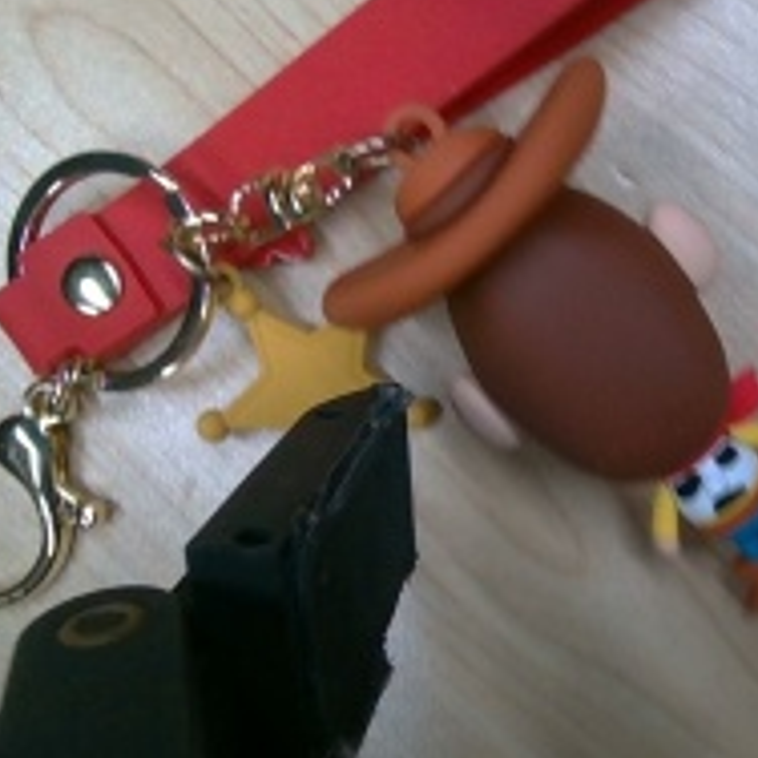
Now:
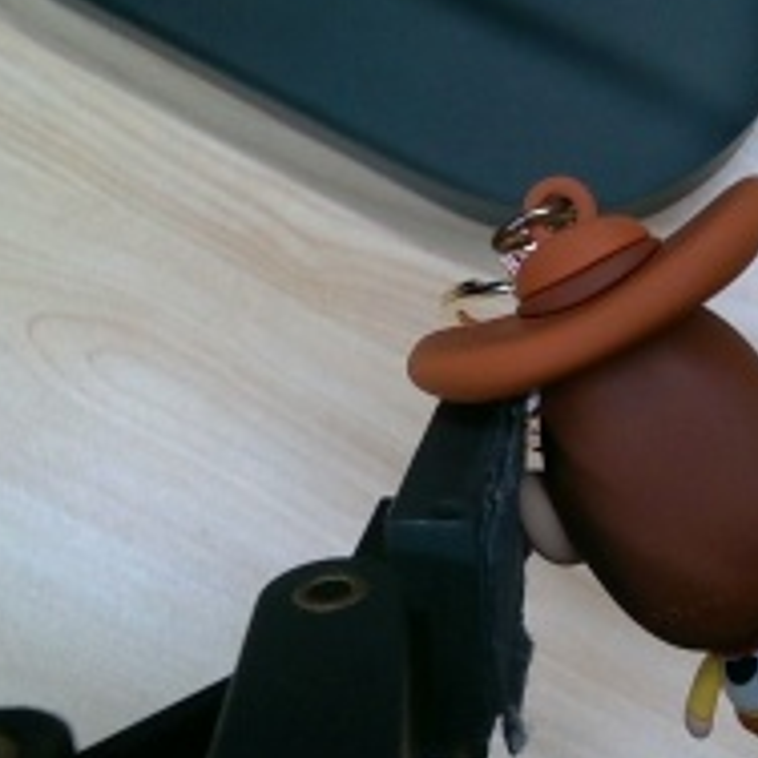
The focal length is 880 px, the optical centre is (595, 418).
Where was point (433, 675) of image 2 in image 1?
on the gripper
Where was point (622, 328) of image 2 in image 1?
moved
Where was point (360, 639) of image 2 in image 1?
on the gripper
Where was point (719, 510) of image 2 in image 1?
moved
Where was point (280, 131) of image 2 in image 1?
out of view
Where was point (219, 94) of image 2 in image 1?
out of view
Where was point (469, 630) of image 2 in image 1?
on the gripper
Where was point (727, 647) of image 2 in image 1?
on the gripper
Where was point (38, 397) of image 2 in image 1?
out of view
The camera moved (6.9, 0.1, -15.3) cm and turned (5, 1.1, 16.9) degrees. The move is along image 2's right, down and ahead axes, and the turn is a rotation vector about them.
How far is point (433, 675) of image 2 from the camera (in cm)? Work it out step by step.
Same point in image 1: it moves with the camera, so can't triangulate
Depth by eye: about 7.8 cm
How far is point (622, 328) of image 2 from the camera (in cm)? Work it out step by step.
Same point in image 1: it moved, so can't triangulate
Depth by eye: about 8.7 cm
